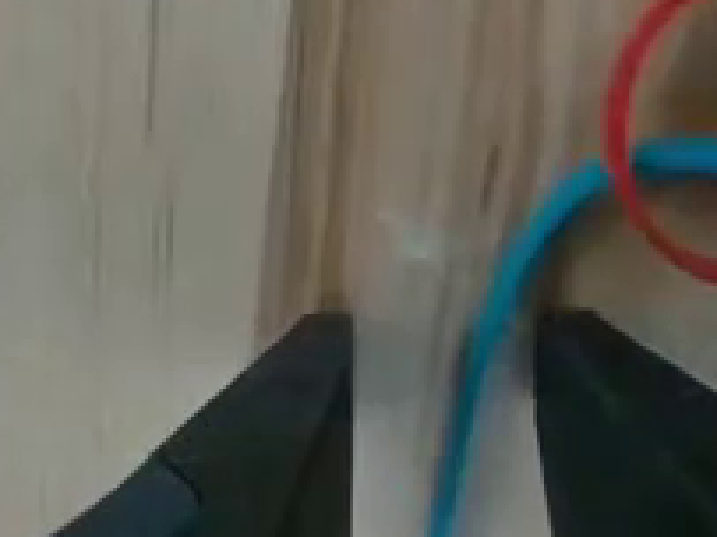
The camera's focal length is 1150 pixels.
Give the depth of the spot at (111, 100) relative to the camera. Roughly is fine. Tell me briefly.

Depth: 98 millimeters.

At what distance from the camera does the spot at (552, 54) appear? Roughly is fine. Tell me briefly.

95 millimeters, roughly.

Which is the more distant of the spot at (418, 510) and the spot at (337, 19)? Tell me briefly.

Farther: the spot at (418, 510)

Give me the range from the camera to the spot at (492, 217). Roughly is fine. Tell me briefly.

Roughly 102 millimeters.

What is the depth value of the spot at (164, 224)? Roughly is fine. Tell me briefly.

Around 103 millimeters.

